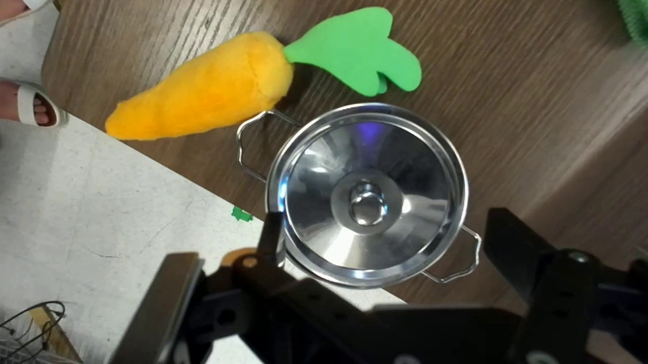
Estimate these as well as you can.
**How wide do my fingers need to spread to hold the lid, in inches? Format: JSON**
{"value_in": 4.0}

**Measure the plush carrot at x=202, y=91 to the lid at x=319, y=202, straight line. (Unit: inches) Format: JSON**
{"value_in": 3.1}

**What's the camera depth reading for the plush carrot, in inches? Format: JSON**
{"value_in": 6.8}

